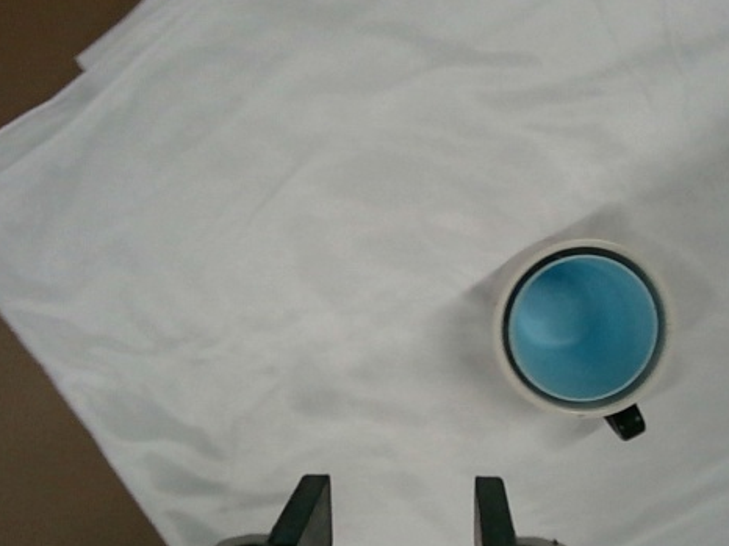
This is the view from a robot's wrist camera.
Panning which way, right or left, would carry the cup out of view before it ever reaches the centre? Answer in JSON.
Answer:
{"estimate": "left"}
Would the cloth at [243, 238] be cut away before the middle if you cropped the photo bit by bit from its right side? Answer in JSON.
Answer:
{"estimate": "no"}
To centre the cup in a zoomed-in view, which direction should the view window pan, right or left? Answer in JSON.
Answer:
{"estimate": "right"}
